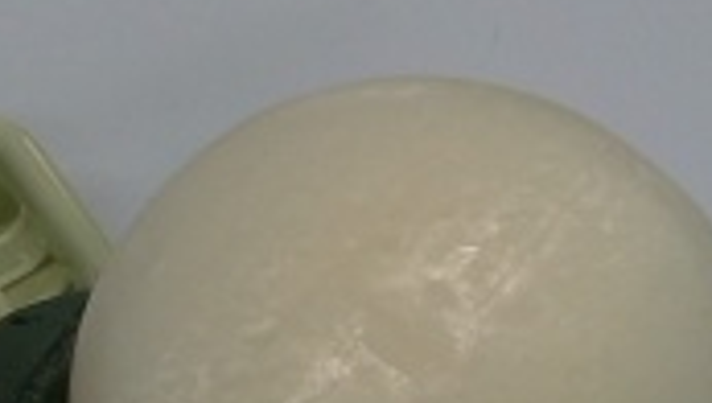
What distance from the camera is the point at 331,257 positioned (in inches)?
2.82

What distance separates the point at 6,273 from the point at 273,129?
0.444 ft

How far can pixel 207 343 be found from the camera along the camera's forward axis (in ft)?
0.233

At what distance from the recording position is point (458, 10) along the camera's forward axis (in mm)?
268

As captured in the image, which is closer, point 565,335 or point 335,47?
point 565,335

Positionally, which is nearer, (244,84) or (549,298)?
(549,298)

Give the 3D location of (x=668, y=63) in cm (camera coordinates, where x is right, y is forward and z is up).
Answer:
(8.7, 26.0, 3.8)

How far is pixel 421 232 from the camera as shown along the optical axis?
72 mm

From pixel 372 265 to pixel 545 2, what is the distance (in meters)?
0.217

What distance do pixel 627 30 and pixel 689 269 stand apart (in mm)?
205

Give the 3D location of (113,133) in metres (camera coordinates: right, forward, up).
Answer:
(-0.065, 0.239, 0.018)

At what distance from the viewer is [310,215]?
0.243ft

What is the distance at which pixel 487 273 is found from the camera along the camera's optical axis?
0.071m

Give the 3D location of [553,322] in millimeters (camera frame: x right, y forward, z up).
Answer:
(15, 69, -10)

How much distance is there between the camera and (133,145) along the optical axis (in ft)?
0.777

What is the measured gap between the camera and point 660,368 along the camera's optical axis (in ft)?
0.231

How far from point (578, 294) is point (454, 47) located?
196mm

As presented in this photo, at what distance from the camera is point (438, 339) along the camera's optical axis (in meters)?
0.068
